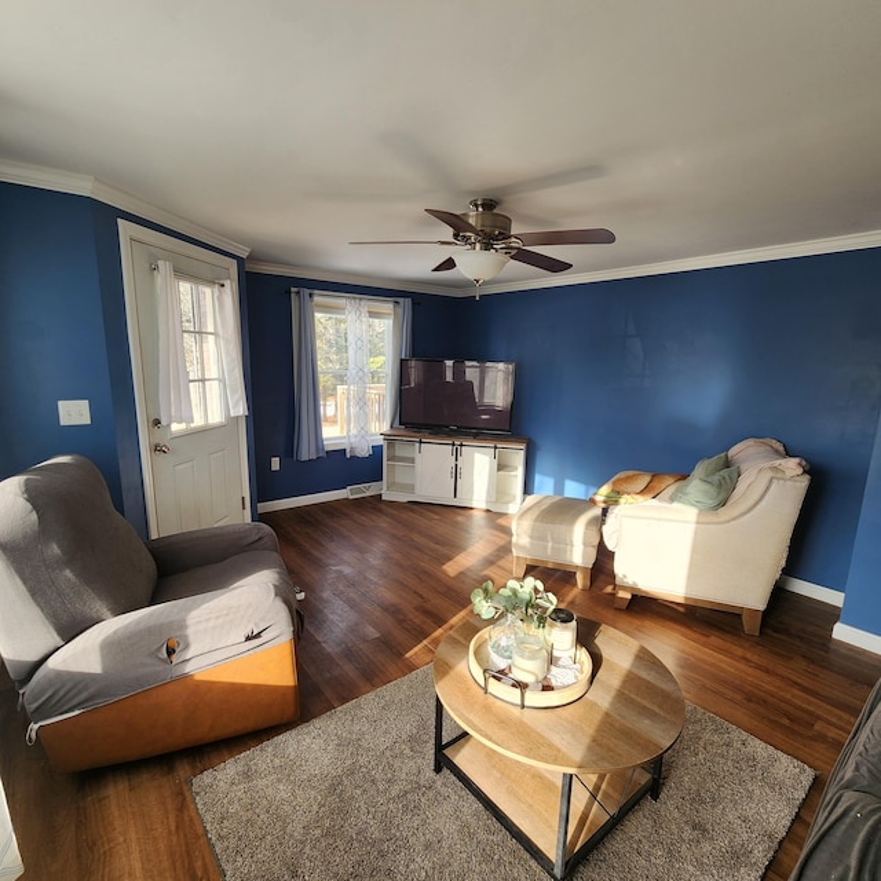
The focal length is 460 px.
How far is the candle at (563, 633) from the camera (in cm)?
159.4
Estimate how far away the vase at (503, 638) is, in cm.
162.1
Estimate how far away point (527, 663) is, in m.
1.476
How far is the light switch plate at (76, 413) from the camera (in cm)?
221.7
